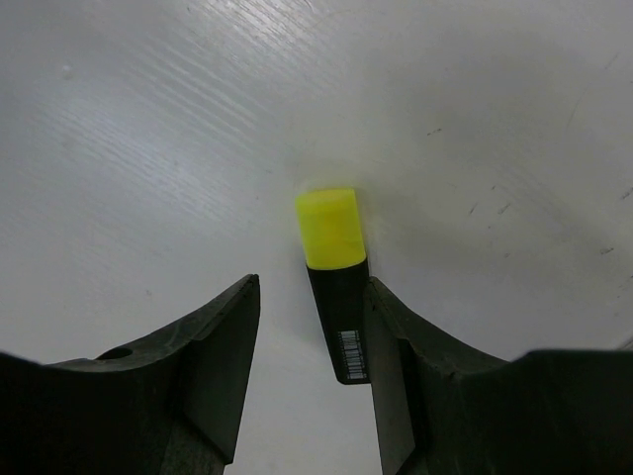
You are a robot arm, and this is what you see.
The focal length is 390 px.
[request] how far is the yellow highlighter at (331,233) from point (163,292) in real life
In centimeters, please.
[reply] 10.0 centimetres
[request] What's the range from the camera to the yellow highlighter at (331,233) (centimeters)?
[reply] 16.5 centimetres
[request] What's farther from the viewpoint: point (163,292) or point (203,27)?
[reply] Point (163,292)
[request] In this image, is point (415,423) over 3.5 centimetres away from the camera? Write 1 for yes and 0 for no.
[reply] 1
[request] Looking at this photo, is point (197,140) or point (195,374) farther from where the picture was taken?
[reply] Point (197,140)
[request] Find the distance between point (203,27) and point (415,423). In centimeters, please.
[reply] 15.5 centimetres
